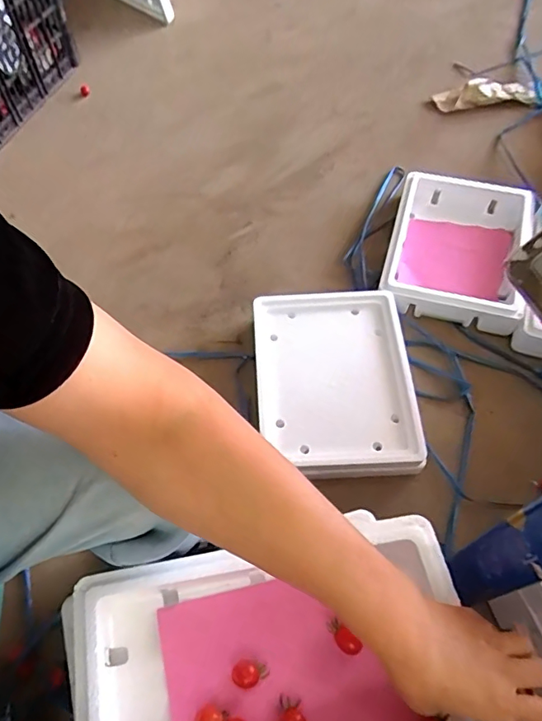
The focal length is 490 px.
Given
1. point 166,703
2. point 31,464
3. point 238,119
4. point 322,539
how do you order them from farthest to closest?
point 238,119, point 166,703, point 31,464, point 322,539

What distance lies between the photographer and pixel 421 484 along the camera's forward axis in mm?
830

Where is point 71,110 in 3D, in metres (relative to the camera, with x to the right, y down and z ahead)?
(-0.531, -0.645, 1.366)

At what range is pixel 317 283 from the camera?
1075mm

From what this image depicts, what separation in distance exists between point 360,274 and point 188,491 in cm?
82.1

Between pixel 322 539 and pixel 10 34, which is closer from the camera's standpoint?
pixel 322 539

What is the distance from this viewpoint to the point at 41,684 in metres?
0.635

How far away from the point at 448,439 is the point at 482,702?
0.606 metres

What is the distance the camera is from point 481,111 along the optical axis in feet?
4.413

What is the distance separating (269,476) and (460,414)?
2.209 feet

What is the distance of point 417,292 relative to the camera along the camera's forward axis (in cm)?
97.8

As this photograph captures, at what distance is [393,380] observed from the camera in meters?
0.882

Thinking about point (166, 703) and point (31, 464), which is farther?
point (166, 703)

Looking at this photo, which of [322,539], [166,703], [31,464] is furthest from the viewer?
[166,703]

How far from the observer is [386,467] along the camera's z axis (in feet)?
2.628

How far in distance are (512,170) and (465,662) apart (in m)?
1.240

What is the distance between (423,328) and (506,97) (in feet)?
2.426

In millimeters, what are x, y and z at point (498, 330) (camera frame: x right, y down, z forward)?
(421, -48, 969)

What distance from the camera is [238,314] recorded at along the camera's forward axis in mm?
1000

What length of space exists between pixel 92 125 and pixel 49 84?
7.06 inches

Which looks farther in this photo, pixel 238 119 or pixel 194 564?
pixel 238 119

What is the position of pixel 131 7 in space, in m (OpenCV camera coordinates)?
(-0.427, -1.043, 1.616)

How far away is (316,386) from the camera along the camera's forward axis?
0.879 meters
